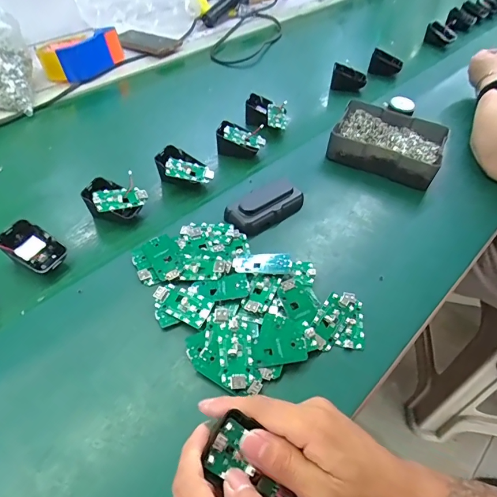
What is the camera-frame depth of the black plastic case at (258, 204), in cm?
49.1
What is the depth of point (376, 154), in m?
0.556
